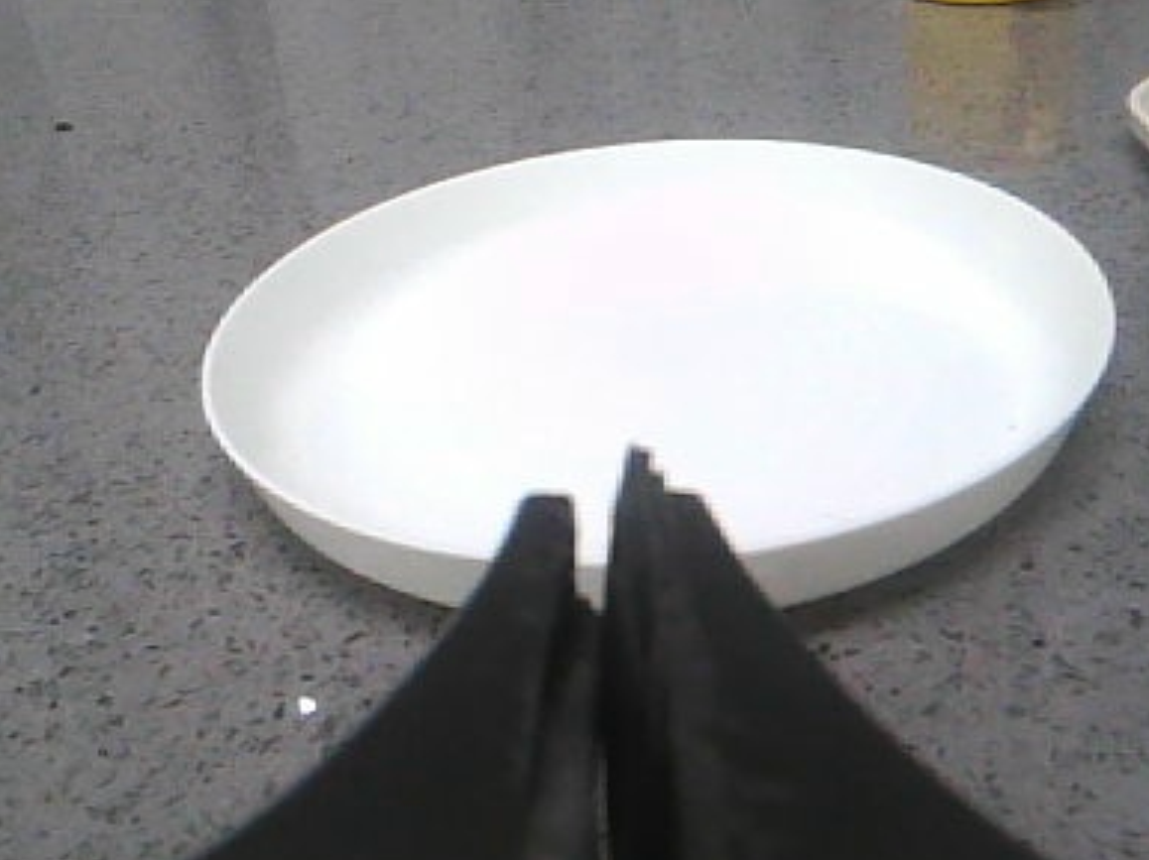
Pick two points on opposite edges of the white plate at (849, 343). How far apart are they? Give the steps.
Physical size ≈ 17.4 cm
Edges: (203, 371), (1099, 371)
Size in the image = 1099 - 203 = 896 px
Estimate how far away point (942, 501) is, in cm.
23.2
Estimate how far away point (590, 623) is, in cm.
11.4
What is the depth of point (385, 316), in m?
0.349
